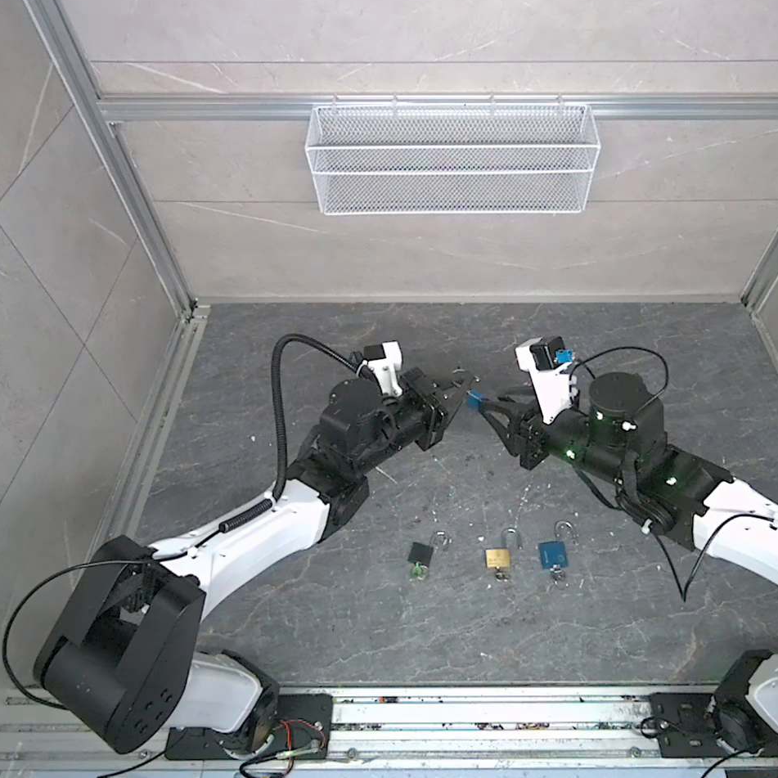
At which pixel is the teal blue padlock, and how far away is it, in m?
(553, 552), 0.887 m
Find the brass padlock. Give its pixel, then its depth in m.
(500, 556), 0.896 m
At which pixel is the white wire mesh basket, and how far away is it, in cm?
(355, 170), 95.6 cm
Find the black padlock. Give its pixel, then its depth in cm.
(420, 555), 88.3 cm
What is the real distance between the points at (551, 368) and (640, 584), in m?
0.42
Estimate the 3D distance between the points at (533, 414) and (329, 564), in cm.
42.0
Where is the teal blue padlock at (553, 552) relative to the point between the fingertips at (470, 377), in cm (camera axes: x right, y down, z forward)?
12.7, 26.4, 9.3
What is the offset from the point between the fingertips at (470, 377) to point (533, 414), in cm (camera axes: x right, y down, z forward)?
6.7, 3.8, -10.9
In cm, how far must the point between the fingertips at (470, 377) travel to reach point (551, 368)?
16.8
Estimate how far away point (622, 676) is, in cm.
79.2
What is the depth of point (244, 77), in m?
0.91
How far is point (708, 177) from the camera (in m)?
1.05
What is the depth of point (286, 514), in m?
0.57
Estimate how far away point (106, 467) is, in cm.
101.6
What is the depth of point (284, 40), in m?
0.87
